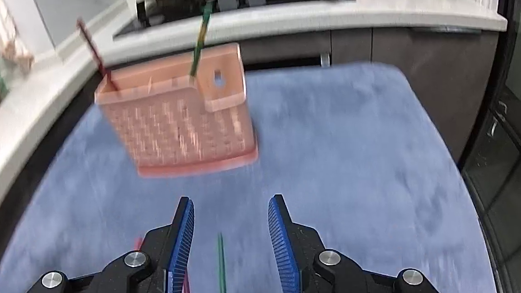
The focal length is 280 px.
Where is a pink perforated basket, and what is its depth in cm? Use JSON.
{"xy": [179, 124], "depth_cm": 34.3}
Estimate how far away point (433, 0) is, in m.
0.65
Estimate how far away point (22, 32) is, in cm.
69.6
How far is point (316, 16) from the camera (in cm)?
63.4
